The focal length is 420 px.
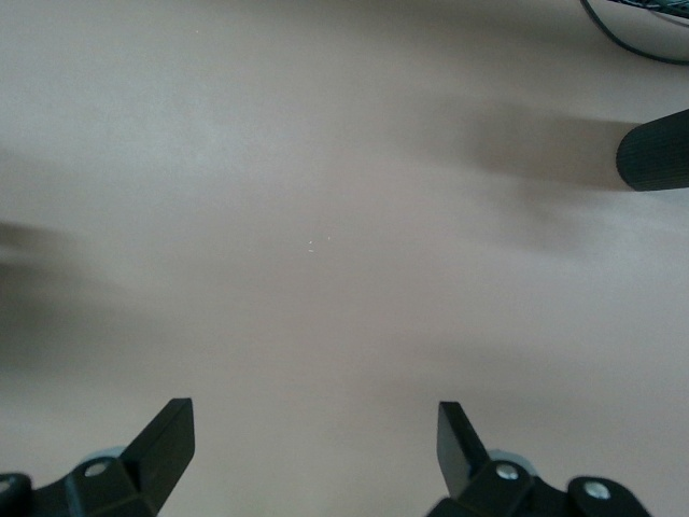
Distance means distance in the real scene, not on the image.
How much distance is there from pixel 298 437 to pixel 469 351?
0.290m

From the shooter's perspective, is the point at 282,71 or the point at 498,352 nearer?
the point at 282,71

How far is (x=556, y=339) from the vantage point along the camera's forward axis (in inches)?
24.39

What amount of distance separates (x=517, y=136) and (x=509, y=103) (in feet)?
0.153

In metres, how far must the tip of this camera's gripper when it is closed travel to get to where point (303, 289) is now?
0.451

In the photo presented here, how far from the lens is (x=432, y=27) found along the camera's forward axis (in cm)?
57.7

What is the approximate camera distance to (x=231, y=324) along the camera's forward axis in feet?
2.022

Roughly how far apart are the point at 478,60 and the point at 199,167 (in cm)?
42.2

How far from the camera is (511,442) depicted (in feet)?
2.080

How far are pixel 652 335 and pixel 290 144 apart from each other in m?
0.607

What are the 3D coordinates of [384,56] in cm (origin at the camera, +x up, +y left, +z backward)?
(28.5, -5.3, -58.1)

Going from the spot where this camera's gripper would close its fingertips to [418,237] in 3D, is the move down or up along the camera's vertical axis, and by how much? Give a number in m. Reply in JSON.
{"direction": "up", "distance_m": 0.093}

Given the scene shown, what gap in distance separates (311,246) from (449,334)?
24.2 centimetres

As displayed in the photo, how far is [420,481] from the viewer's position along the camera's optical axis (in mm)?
640

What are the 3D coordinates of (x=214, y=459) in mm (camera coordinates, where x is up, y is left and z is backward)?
(-306, 204, -636)

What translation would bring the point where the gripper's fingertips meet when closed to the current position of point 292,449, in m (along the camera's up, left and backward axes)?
(-0.230, 0.073, -0.471)

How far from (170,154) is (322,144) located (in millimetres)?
218

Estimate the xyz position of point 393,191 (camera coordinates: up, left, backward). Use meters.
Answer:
(0.099, -0.066, -0.598)

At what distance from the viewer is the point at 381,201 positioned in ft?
1.968

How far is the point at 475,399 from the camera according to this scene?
0.628 m

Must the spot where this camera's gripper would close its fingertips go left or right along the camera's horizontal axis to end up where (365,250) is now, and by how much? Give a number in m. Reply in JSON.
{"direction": "right", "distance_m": 0.037}

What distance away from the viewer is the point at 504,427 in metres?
0.632

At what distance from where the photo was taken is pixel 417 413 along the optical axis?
62.9 cm
